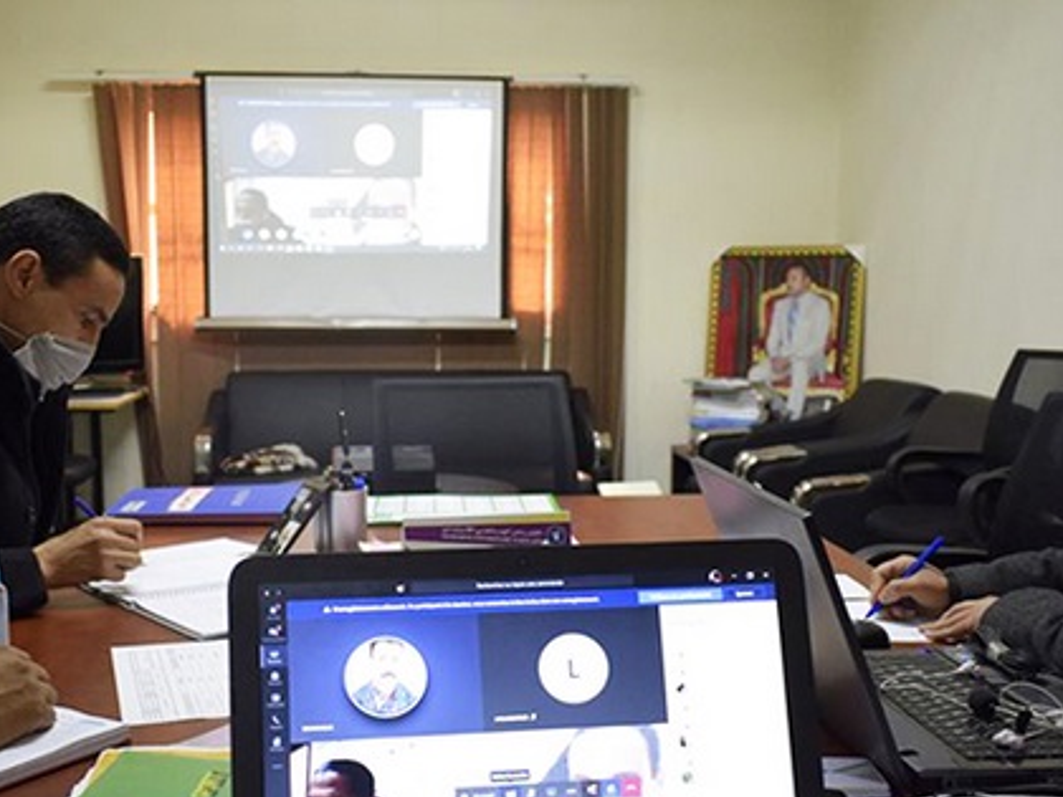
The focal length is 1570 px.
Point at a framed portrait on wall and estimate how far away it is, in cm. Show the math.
Location: (788, 325)
Edge pixels: (747, 249), (831, 403)
Size in pixels = sqrt((831 - 747)^2 + (403 - 249)^2) = 175 px
Physical size: about 52.0 cm
Distance from the camera = focal length * physical size / size in pixels = 1570 * 52.0 / 175 = 466.5 cm
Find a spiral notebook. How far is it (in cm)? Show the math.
Location: (180, 585)
Edge pixels: (87, 590), (254, 550)
Size in pixels = sqrt((254 - 87)^2 + (590 - 550)^2) = 172 px
Physical size: about 20.1 cm
Distance from the camera = focal length * physical size / size in pixels = 1570 * 20.1 / 172 = 183.5 cm
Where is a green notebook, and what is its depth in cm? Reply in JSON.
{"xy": [158, 790], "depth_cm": 109.7}
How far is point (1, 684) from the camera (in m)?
1.260
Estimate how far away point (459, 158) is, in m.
4.546
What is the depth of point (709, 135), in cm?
473.1
